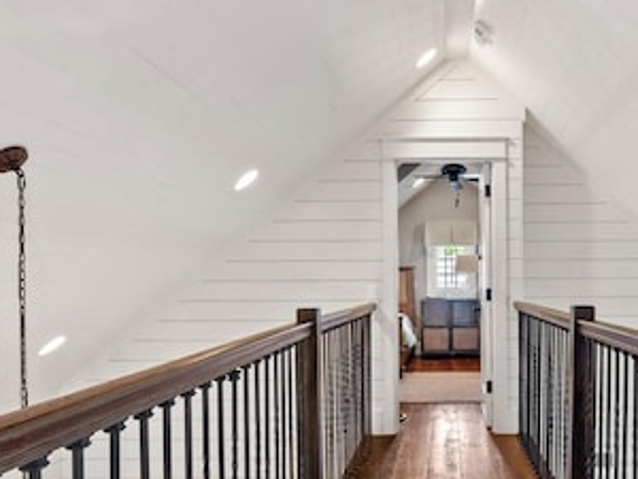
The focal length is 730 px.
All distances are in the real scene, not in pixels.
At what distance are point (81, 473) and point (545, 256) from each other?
4.58 m

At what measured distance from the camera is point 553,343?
349 cm

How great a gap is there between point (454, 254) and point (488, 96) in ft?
21.3

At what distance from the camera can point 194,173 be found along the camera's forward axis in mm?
3673

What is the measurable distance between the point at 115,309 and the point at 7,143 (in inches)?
99.5

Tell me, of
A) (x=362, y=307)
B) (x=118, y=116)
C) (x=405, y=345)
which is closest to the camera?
(x=118, y=116)

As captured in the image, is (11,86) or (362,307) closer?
(11,86)

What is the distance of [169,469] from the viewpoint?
4.77 ft

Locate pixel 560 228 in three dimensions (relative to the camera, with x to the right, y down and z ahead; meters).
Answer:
(1.80, -0.08, 5.25)

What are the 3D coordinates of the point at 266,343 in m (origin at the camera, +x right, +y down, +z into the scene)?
(-0.14, 0.29, 2.07)

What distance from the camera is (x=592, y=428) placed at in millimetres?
2517

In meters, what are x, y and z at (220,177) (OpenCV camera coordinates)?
(-0.49, -0.31, 3.96)

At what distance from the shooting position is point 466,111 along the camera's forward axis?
17.1 feet

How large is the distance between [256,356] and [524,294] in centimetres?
355

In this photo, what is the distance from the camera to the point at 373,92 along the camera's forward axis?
4.48 meters

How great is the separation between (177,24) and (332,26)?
0.97 metres

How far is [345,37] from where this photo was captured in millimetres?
3392

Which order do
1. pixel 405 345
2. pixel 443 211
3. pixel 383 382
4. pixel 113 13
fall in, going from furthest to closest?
1. pixel 443 211
2. pixel 405 345
3. pixel 383 382
4. pixel 113 13

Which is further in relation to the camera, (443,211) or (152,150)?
(443,211)

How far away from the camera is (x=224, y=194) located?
4266 millimetres

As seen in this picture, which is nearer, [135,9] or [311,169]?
[135,9]

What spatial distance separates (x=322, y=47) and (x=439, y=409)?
363 cm

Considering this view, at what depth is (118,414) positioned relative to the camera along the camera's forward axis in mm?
1220
